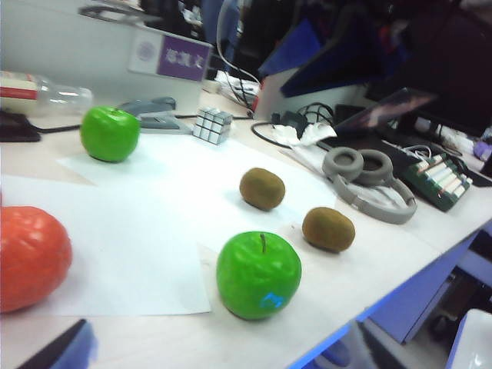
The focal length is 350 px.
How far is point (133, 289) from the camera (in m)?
0.32
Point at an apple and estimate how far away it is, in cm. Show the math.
Location: (258, 265)
Edge pixels: (258, 231), (258, 318)
Size in pixels = 318 - 231 = 87 px
Actual size ~ 7.8 cm
Depth = focal length * actual size / size in pixels = 350 * 7.8 / 87 = 31.4 cm
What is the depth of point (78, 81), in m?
0.65
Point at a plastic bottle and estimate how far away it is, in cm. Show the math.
Location: (31, 95)
Edge pixels: (42, 115), (47, 79)
Size in pixels = sqrt((47 - 42)**2 + (115 - 79)**2) = 36 px
Actual size ~ 5.9 cm
Depth = focal length * actual size / size in pixels = 350 * 5.9 / 36 = 57.4 cm
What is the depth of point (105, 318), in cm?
28.5
